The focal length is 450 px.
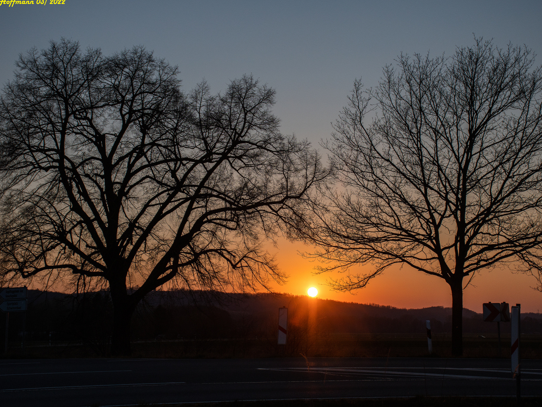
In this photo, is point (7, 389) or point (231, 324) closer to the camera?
point (7, 389)

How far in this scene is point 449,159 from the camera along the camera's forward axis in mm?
16505

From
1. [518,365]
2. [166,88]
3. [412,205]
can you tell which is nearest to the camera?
[518,365]

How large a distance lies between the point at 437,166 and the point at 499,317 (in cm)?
570

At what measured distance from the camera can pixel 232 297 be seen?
61.2ft

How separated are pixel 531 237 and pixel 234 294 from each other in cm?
1111

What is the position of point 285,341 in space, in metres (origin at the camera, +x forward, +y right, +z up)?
(14.06, 0.45, -4.25)

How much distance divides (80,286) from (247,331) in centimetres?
659

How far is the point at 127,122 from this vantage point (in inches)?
761

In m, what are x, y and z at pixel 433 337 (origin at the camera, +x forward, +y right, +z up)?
(74.28, 26.39, -21.79)

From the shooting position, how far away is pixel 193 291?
18.1 metres

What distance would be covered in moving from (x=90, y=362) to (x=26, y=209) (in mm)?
7601

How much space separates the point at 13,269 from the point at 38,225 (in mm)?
1929

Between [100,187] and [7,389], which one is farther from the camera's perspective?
[100,187]

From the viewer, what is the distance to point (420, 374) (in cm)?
984

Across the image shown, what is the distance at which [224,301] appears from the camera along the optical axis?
1857 centimetres

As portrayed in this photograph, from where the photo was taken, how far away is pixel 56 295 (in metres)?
17.9

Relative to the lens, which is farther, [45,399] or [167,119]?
[167,119]

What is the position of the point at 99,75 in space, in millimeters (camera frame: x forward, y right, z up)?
(18615, -7070, 5270)

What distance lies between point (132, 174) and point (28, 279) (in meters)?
5.59

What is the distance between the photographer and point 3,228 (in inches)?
633

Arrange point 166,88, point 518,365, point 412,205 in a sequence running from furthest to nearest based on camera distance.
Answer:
point 166,88 → point 412,205 → point 518,365

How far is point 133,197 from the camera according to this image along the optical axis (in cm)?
1826
